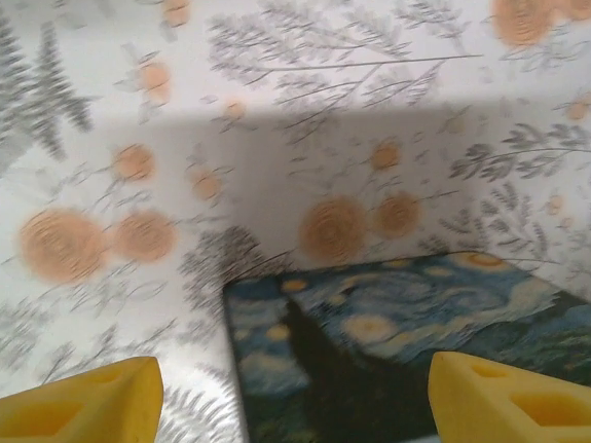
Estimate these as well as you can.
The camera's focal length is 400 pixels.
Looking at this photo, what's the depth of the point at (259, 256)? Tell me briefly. 232 millimeters, roughly.
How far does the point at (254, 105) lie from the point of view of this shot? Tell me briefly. Roughly 211 millimeters.
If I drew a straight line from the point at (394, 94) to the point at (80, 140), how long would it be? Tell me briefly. About 168 millimeters.
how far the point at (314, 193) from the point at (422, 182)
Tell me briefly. About 70 millimeters, straight-line.
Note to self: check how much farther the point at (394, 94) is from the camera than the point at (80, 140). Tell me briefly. 34 millimeters more distance.
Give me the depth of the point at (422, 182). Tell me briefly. 247 millimeters.
